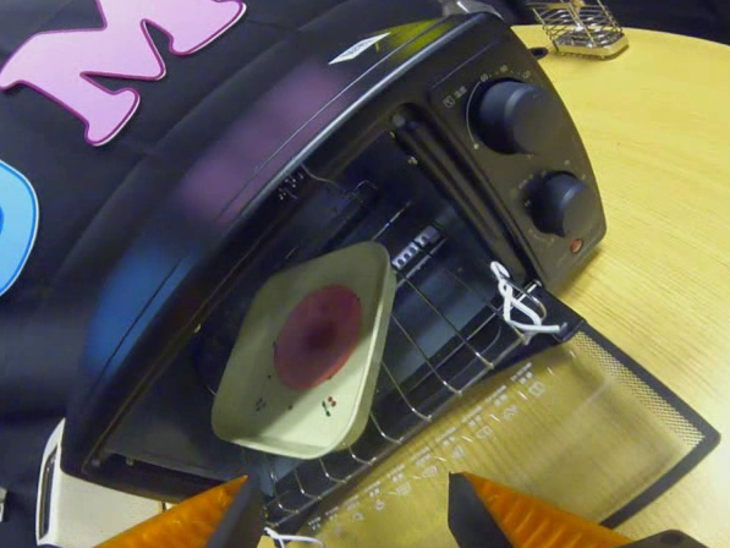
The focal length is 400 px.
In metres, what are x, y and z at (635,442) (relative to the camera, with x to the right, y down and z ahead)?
(0.145, 0.095, 0.158)

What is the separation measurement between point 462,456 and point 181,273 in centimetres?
19.6

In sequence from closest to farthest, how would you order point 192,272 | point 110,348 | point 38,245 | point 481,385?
point 192,272
point 110,348
point 481,385
point 38,245

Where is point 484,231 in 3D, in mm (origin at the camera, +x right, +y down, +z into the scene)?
(58, -24, 188)

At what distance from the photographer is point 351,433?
0.187 meters

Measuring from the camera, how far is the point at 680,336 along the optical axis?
176 mm

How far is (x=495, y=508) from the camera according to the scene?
3.96 inches

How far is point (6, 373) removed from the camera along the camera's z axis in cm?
51.5

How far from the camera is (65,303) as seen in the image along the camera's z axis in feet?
1.813

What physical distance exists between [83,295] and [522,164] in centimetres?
68.8

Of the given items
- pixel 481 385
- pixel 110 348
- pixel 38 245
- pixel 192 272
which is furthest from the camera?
pixel 38 245

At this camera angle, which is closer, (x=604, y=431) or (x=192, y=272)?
(x=192, y=272)

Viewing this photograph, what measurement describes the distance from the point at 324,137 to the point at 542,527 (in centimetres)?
15.7

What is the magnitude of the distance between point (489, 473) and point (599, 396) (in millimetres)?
82

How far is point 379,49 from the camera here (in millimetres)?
158

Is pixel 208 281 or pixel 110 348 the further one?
pixel 110 348

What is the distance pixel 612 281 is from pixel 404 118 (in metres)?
0.183

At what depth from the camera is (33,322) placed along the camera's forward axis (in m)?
0.529

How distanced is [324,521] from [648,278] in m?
0.298

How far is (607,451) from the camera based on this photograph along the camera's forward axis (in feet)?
0.537

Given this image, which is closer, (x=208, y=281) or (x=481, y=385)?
(x=208, y=281)

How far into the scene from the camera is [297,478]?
22.7 cm

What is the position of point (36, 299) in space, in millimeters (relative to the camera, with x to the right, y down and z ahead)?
(-569, 26, 522)
